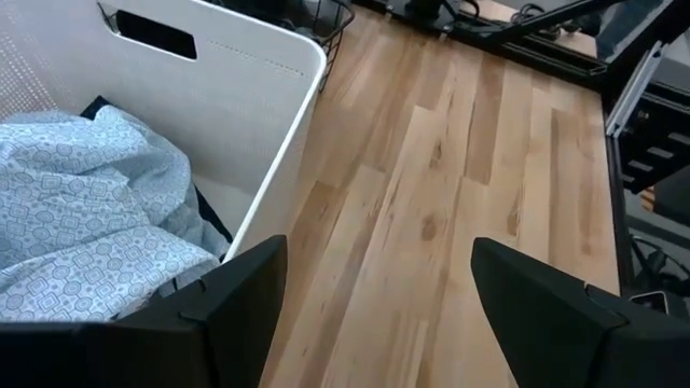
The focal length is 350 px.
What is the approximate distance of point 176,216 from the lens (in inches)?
10.35

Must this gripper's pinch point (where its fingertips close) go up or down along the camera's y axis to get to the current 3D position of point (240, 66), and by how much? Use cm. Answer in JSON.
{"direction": "up", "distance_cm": 12.1}

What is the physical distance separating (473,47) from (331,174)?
414 millimetres

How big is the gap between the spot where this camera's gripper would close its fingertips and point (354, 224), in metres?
0.315

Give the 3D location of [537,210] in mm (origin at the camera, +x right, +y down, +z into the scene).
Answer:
(266, 19, 484)

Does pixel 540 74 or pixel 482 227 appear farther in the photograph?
pixel 540 74

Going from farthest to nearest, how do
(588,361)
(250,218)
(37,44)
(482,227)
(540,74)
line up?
(540,74) > (482,227) > (37,44) > (250,218) > (588,361)

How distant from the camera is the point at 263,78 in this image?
27.3 centimetres

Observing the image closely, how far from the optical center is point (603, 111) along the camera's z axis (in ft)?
2.060

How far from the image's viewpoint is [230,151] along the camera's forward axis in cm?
36.0

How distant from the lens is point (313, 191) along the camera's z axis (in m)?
0.439

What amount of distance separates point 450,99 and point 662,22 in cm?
34.6

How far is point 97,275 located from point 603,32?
925mm

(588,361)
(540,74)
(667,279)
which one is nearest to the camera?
(588,361)

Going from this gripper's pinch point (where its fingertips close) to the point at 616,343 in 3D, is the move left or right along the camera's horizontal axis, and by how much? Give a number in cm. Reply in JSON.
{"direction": "right", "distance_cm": 3.3}

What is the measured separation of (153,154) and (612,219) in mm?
586

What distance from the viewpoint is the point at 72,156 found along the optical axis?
0.636 ft

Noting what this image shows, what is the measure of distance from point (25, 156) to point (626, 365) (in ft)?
0.804

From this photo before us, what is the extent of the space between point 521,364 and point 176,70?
0.317 m

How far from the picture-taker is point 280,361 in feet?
1.103

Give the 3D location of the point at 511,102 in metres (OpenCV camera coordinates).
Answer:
(0.282, -0.161, 0.595)

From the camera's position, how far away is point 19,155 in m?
0.174

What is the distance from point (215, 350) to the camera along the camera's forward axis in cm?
6.1

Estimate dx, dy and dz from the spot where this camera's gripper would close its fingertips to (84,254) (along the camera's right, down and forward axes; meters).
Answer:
(-0.156, 0.013, 0.083)

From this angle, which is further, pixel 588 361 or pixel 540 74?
pixel 540 74

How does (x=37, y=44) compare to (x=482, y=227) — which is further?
(x=482, y=227)

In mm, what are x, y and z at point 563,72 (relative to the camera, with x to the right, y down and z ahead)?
(406, -233, 649)
